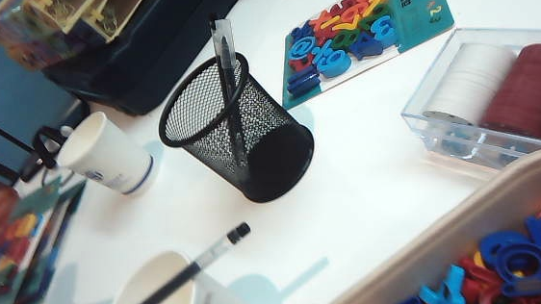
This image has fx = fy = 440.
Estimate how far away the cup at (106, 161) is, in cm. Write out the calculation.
Real span ≈ 9.9 cm
Edges: (73, 132), (138, 190)
Span in pixels = √((138 - 73)² + (190 - 132)²) = 87 px
Depth = focal length · real span / span in pixels = 440 · 9.9 / 87 = 50.1 cm
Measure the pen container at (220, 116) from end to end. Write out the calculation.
Real span ≈ 12.7 cm
Edges: (185, 79), (285, 192)
Span in pixels = √((285 - 185)² + (192 - 79)²) = 151 px
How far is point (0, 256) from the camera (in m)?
0.550
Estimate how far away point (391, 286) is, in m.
0.223
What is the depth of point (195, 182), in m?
0.460
